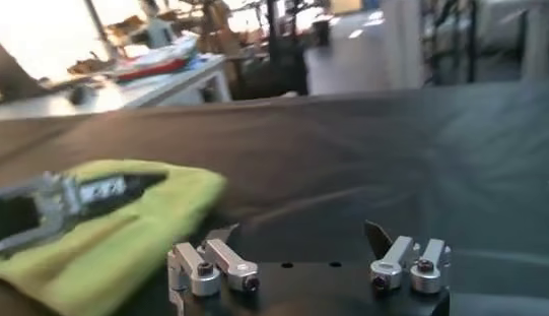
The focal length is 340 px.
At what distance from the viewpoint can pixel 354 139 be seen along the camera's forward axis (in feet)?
1.457

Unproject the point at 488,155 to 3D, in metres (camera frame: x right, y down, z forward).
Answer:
(0.228, -0.002, 0.344)

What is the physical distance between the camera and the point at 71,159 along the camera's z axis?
63.6 centimetres

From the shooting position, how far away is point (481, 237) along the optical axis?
0.257m

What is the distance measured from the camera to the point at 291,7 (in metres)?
1.967

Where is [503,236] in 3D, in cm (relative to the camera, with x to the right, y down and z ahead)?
(17.9, 6.1, 25.2)

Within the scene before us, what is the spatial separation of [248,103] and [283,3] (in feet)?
4.644

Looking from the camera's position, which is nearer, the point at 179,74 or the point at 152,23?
the point at 179,74

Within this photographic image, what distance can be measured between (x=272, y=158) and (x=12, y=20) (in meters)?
3.986

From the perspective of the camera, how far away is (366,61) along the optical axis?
3.750m

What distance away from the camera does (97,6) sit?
4048mm

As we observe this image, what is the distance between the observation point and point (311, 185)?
0.375 meters

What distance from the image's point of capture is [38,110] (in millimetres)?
1157

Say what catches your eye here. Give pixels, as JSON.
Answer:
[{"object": "shirt", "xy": [114, 234]}]

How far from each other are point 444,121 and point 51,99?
4.613 feet

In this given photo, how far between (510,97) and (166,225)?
1.535 ft

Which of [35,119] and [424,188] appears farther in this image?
[35,119]

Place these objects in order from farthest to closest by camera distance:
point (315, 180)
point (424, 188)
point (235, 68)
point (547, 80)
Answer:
point (235, 68)
point (547, 80)
point (315, 180)
point (424, 188)
